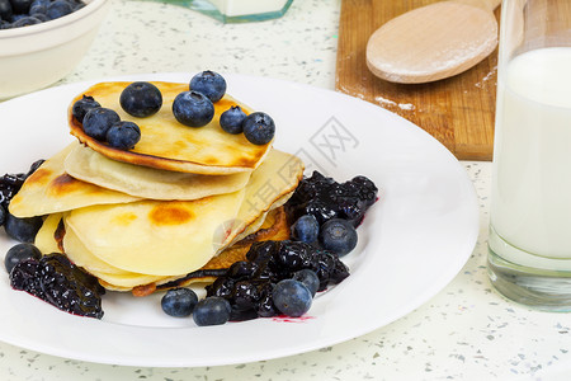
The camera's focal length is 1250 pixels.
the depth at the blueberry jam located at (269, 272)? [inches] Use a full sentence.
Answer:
The z-distance from the camera to the blueberry jam located at (269, 272) is 20.5 inches.
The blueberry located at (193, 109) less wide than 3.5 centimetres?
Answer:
Yes
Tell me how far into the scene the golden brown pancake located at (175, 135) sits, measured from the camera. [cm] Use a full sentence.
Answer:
The range from the camera to the golden brown pancake located at (175, 135) is 54.0 centimetres.
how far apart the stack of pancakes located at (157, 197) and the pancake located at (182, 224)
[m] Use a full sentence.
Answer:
The direct distance between the stack of pancakes located at (157, 197) and the pancake located at (182, 224) works out to 0.015 metres.
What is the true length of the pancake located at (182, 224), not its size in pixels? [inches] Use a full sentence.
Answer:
The estimated length of the pancake located at (182, 224) is 3.9 inches.
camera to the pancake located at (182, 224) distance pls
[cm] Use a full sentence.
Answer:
The pancake located at (182, 224) is at a depth of 52.8 centimetres.
